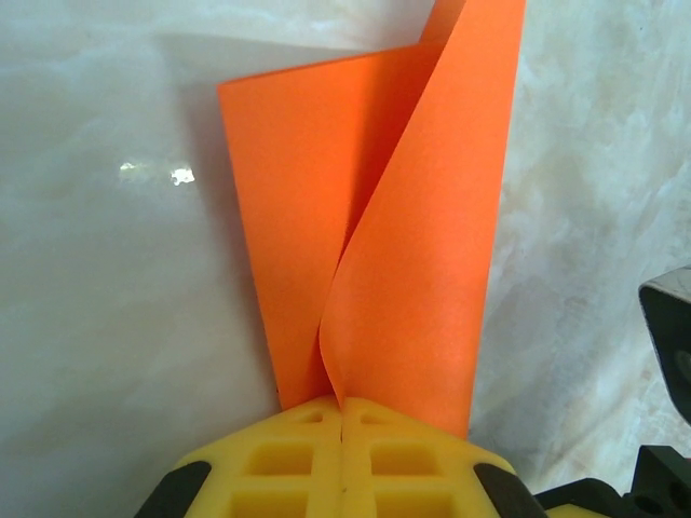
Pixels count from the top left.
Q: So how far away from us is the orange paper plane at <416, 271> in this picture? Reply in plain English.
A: The orange paper plane at <416, 271> is at a depth of 9.0 centimetres.
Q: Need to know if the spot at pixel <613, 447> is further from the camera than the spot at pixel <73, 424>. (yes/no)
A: yes
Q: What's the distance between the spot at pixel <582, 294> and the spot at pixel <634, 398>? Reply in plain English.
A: The Euclidean distance from the spot at pixel <582, 294> to the spot at pixel <634, 398> measures 11.7 centimetres.
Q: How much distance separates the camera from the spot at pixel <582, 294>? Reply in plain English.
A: The picture puts the spot at pixel <582, 294> at a depth of 16.0 centimetres.
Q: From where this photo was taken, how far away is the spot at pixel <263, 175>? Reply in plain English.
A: From the viewpoint of this photo, the spot at pixel <263, 175> is 7.0 centimetres away.
